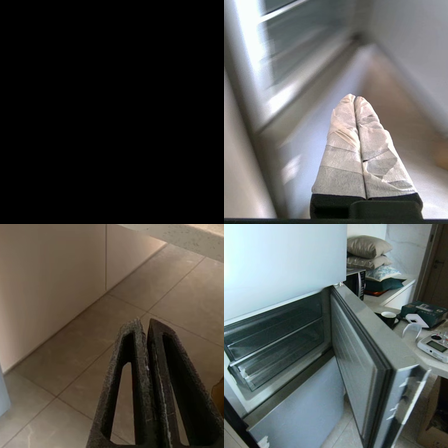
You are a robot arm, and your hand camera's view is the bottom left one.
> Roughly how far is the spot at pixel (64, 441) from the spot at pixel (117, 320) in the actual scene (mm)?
601 mm
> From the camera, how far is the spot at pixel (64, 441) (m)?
1.230 m
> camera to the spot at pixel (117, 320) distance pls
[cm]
162.6 cm
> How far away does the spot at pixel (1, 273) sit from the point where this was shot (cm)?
109.0 cm
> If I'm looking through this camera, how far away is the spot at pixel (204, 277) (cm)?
186.9 cm
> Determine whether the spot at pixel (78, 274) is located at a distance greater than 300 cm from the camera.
No
